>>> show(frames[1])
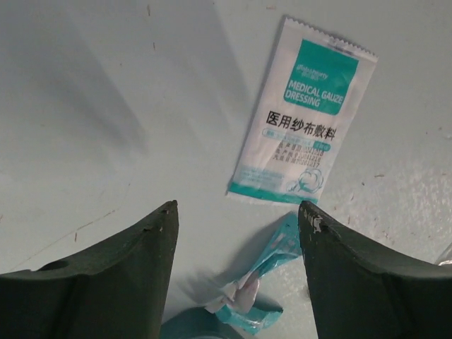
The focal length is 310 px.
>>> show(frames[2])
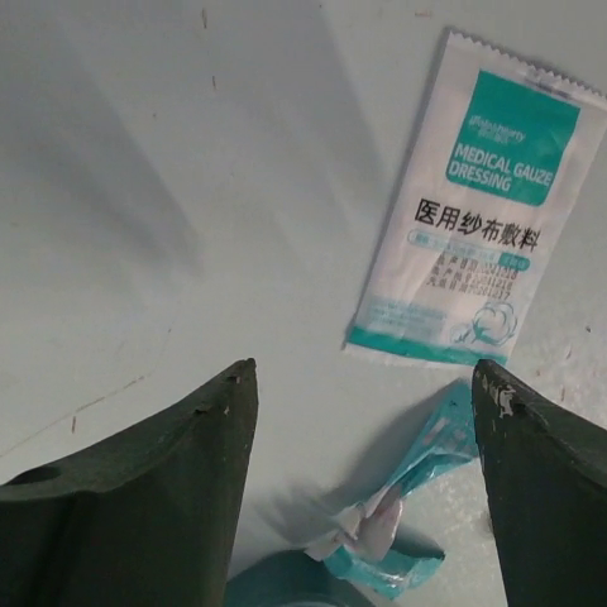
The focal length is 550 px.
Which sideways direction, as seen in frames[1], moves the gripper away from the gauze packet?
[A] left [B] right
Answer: A
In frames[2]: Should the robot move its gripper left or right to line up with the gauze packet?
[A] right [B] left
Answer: A
